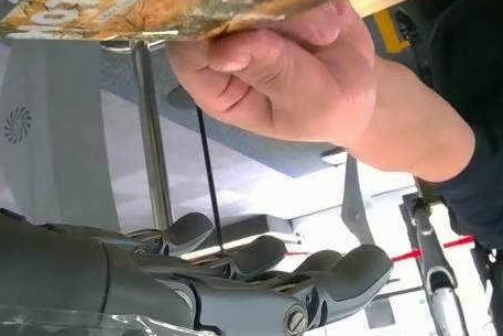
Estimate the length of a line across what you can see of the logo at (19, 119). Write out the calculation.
Real size: about 9.4 cm
Edge pixels: (9, 141), (25, 108)
Size in the image = sqrt((25 - 9)^2 + (141 - 108)^2) = 37 px
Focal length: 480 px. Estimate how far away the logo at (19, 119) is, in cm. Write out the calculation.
Depth = focal length * real size / size in the image = 480 * 9.4 / 37 = 121.9 cm
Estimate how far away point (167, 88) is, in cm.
235.0
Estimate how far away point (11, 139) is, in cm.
120.7
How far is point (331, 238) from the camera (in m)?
5.56
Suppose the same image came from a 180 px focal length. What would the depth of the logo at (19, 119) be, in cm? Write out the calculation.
Depth = focal length * real size / size in the image = 180 * 9.4 / 37 = 45.7 cm
